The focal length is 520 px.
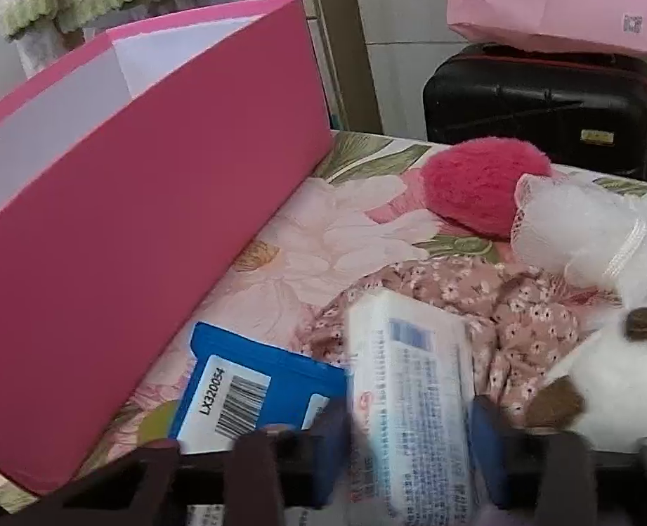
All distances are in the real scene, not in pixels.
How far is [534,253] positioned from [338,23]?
3.719 ft

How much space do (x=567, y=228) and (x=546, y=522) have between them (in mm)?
145

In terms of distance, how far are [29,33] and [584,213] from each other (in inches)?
39.91

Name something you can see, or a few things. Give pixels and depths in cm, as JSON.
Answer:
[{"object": "small white tissue packet", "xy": [412, 413], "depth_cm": 12.5}]

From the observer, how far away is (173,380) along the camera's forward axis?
23.6 cm

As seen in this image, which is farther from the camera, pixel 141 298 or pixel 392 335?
pixel 141 298

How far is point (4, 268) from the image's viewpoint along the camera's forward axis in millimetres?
169

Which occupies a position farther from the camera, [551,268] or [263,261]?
[263,261]

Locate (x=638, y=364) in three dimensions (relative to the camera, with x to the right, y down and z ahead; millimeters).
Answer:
(75, 24, 107)

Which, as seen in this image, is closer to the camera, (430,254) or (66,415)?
(66,415)

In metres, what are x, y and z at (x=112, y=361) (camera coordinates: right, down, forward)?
(-0.097, 0.043, 0.222)

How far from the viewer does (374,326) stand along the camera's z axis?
138mm

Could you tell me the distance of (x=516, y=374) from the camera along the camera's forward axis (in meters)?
0.16

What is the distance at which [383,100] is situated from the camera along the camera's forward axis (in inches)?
42.19

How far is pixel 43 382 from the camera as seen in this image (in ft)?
0.62

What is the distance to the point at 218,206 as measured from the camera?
0.885 feet

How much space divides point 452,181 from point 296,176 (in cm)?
11.1

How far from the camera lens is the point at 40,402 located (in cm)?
19.0
